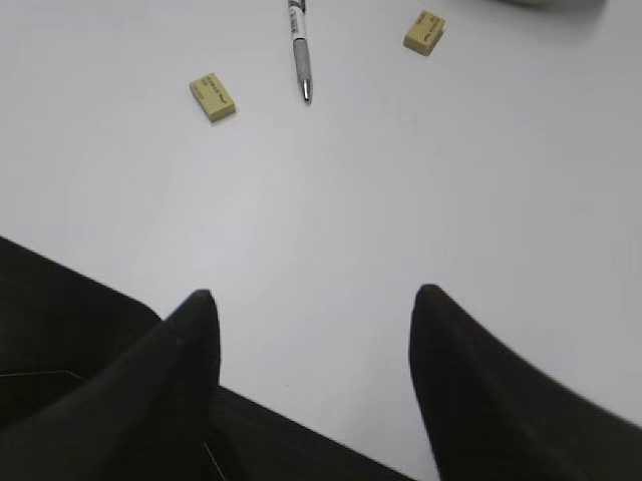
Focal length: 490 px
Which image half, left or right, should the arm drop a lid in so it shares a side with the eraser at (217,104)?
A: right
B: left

B: left

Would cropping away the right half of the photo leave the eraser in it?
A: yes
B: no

A: yes

